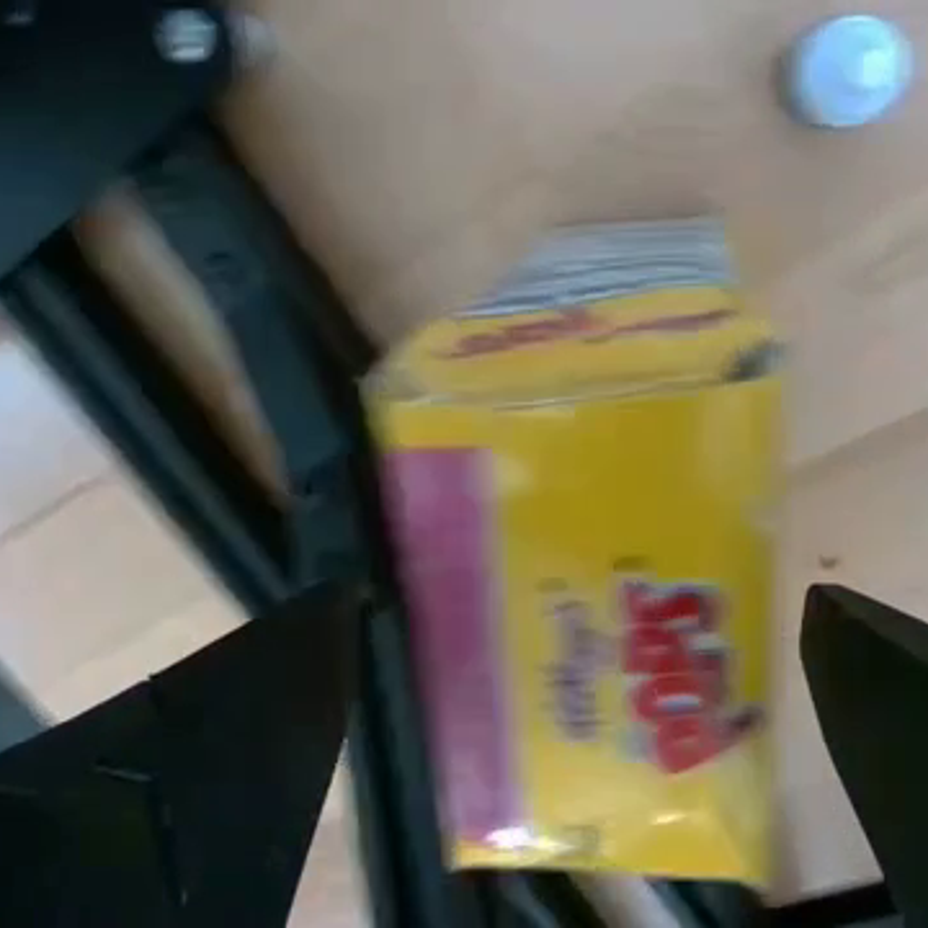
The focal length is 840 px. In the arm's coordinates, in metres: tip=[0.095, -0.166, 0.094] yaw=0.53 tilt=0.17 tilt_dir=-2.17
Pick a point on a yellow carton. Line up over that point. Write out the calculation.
Yellow carton: at (591, 607)
Where the gripper would land: (577, 618)
Error right in the picture ≈ 0.003 m
Error up in the picture ≈ 0.012 m
Picture right, in the arm's axes = (cos(yaw), sin(yaw)) = (cos(0.53), sin(0.53)) = (0.863, 0.506)
Picture up, in the arm's axes = (-sin(yaw), cos(yaw)) = (-0.506, 0.863)
Move = error right × picture right + error up × picture up = 0.003 × (0.863, 0.506) + 0.012 × (-0.506, 0.863) = (-0.003, 0.012) m
Goal = tip + move = (0.095, -0.166) + (-0.003, 0.012) = (0.092, -0.154) m
Length of the move = √((-0.003)² + 0.012²) = 0.012 m
Already lined up (within 0.02 m)? 0.012 < 0.02, so yes
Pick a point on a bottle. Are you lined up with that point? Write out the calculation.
Bottle: at (846, 70)
Where the gripper would land: (577, 618)
Error right in the picture ≈ 0.039 m
Error up in the picture ≈ 0.066 m
Picture right, in the arm's axes = (cos(yaw), sin(yaw)) = (cos(0.53), sin(0.53)) = (0.863, 0.506)
Picture up, in the arm's axes = (-sin(yaw), cos(yaw)) = (-0.506, 0.863)
Move = error right × picture right + error up × picture up = 0.039 × (0.863, 0.506) + 0.066 × (-0.506, 0.863) = (0.000, 0.077) m
Goal = tip + move = (0.095, -0.166) + (0.000, 0.077) = (0.095, -0.089) m
Length of the move = √(0.000² + 0.077²) = 0.077 m
Lined up (within 0.02 m)? 0.077 ≥ 0.02, so no
